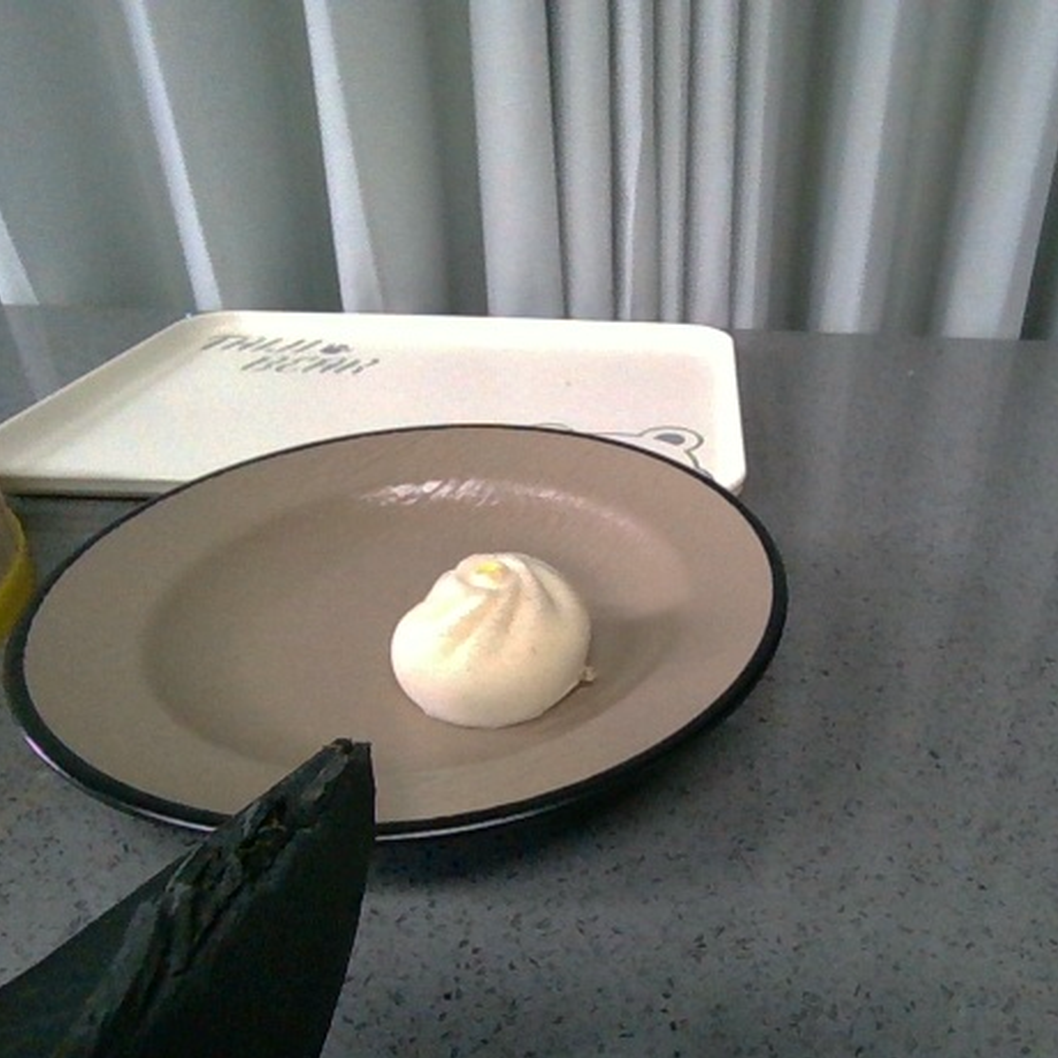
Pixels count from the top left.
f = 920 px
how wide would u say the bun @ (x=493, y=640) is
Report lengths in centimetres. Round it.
5 cm
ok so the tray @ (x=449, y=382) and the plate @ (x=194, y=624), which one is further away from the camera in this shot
I'd go with the tray.
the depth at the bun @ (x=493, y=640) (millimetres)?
It's 246 mm away.
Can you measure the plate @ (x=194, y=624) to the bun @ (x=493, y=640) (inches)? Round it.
Roughly 4 in.
